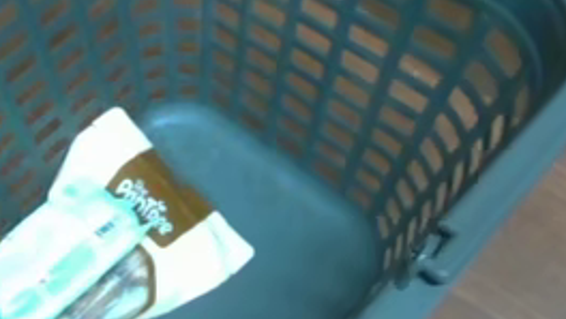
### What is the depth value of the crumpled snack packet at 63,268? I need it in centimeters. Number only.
44

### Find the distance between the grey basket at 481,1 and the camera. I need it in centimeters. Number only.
36

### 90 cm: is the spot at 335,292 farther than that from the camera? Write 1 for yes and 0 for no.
0

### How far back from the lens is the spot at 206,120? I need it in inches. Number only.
22

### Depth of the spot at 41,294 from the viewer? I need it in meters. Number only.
0.43

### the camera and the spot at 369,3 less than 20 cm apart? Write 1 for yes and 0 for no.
0

